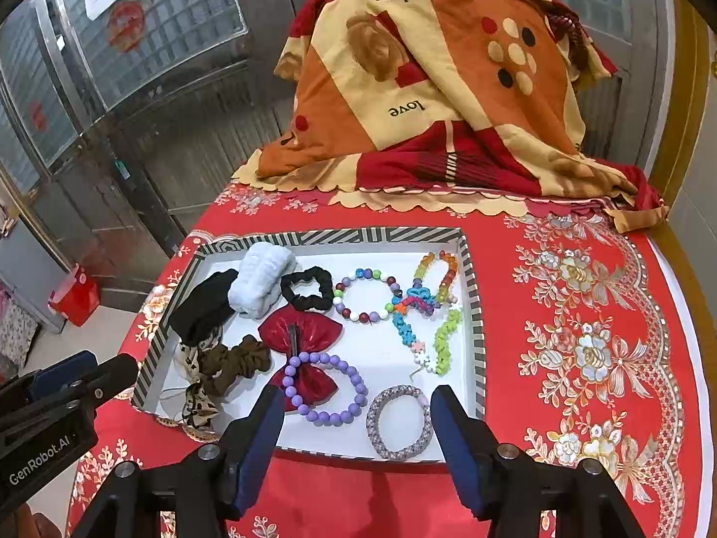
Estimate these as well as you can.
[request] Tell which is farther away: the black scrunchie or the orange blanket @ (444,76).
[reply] the orange blanket
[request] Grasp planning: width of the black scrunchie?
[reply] ~5.7 cm
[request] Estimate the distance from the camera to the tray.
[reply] ~27.4 cm
